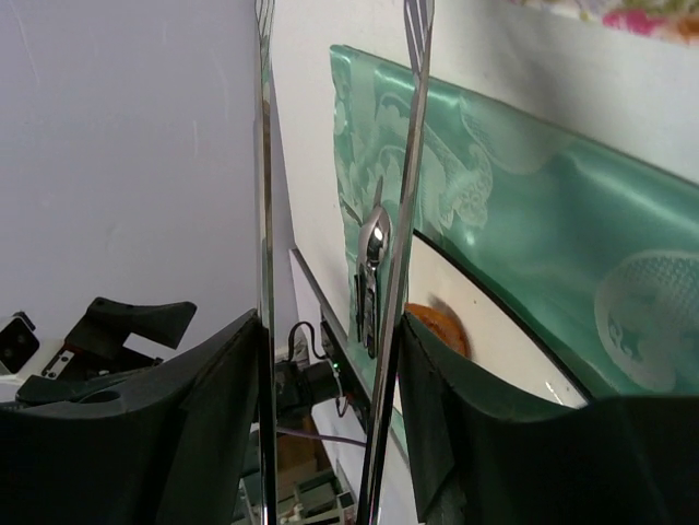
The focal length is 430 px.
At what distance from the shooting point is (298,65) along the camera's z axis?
518mm

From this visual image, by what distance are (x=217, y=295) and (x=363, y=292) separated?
51.8 cm

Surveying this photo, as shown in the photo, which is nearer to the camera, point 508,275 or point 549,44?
point 549,44

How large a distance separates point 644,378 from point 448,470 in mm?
138

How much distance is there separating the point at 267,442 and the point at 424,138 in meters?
0.216

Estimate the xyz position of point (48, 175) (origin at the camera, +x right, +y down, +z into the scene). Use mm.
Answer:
(-474, -147, 666)

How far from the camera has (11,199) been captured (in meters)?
0.665

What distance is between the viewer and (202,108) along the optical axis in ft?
2.267

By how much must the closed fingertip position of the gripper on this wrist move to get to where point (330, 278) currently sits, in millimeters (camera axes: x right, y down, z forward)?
(-23, -3, 500)

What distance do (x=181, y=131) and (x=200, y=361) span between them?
27.45 inches

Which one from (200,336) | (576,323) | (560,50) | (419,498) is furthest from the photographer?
(200,336)

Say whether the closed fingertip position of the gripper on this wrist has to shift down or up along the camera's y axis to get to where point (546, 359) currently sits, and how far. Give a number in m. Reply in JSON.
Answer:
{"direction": "down", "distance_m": 0.028}

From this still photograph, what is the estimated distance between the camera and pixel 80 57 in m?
0.596

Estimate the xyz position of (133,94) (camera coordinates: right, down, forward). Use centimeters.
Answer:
(-32.9, -26.6, 64.5)

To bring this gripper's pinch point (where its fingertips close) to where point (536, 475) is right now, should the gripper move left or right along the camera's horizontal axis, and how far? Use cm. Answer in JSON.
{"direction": "right", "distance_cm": 2.7}

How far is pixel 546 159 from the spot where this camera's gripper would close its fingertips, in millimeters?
120

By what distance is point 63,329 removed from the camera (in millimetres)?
824

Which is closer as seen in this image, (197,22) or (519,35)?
(519,35)

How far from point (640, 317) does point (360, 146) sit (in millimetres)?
276

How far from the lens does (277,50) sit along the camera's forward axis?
0.596 m

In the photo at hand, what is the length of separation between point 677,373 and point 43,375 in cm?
48.2

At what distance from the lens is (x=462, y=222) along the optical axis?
0.870 ft

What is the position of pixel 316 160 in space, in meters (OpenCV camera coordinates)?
(-0.044, -0.141, 0.554)

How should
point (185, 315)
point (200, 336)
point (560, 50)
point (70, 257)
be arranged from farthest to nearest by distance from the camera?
point (200, 336), point (70, 257), point (185, 315), point (560, 50)

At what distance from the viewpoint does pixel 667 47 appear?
136 mm

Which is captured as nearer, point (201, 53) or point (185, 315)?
point (185, 315)

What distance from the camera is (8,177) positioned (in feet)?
2.121
